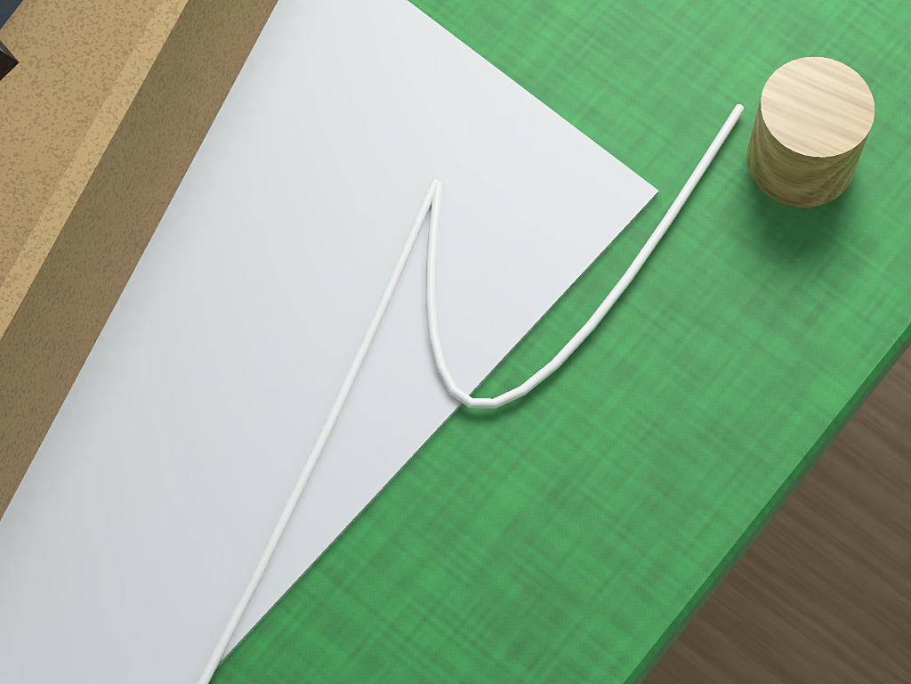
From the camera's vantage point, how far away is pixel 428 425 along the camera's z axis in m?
0.677

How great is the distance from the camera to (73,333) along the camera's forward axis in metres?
0.664

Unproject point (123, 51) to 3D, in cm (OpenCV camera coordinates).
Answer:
(-11.1, -9.7, 72.5)

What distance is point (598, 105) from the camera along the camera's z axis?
0.723 meters

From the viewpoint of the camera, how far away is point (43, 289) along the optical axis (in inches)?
24.57

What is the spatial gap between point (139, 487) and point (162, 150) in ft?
0.346

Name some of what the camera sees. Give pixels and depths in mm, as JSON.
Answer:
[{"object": "cylinder", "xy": [810, 131], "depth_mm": 679}]

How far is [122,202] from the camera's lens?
66.1 centimetres

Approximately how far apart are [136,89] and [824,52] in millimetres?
239

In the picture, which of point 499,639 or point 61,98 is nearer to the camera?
point 499,639

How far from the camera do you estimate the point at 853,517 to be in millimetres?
1377

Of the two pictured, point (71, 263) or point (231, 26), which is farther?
point (231, 26)

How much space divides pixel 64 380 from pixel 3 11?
136 mm

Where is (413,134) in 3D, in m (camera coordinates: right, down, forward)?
(-0.014, -0.068, 0.716)

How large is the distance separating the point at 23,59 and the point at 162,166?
0.248 feet

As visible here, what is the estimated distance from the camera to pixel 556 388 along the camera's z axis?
684mm

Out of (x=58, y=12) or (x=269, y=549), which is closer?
(x=269, y=549)

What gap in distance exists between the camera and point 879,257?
2.301 feet
